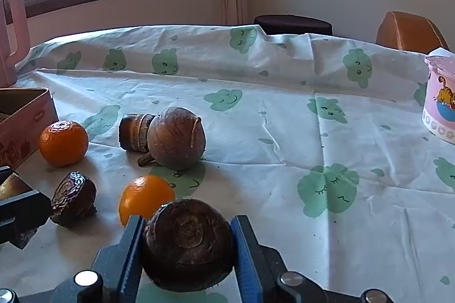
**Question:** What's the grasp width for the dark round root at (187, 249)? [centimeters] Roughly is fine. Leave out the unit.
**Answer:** 3

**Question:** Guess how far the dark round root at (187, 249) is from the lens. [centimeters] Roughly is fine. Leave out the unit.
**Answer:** 10

